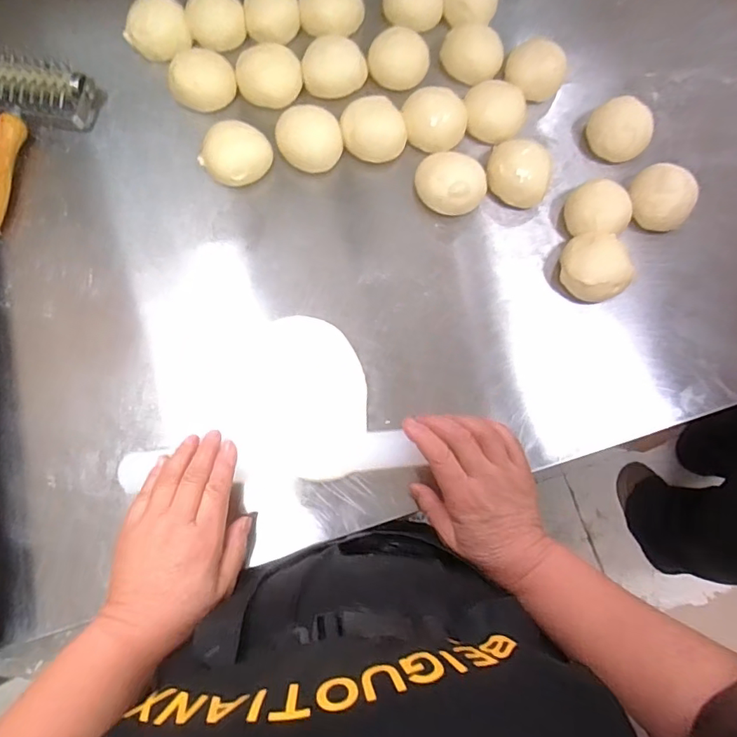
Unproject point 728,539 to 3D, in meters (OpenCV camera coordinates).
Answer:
(0.739, 0.350, 1.033)

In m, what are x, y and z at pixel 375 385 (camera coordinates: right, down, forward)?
(0.006, 0.016, 0.464)

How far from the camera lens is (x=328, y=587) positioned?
33.0 cm

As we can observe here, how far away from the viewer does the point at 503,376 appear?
463 millimetres

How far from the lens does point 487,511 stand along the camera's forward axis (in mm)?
383

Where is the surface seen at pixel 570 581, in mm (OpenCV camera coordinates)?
(150, 158, 373)

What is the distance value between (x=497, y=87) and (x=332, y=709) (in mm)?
551

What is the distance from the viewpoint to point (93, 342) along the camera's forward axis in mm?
451

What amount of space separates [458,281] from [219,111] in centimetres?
31.1

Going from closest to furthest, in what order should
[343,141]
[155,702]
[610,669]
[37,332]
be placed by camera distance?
[155,702], [610,669], [37,332], [343,141]

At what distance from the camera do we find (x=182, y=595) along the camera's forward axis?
0.339 metres

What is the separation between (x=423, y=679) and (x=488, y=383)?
11.55 inches

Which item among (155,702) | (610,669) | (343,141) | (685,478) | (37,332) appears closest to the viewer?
(155,702)

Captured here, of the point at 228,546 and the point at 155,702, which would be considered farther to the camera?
the point at 228,546

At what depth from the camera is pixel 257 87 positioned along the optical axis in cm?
51.8

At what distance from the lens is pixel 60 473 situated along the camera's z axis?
0.422 metres

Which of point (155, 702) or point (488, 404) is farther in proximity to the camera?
point (488, 404)

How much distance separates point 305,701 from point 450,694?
58mm

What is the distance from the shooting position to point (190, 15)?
52.6 centimetres

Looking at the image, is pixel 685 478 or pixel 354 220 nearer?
pixel 354 220

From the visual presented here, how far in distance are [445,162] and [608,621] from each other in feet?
1.343

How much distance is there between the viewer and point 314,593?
0.326 m

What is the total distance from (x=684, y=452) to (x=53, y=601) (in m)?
1.480
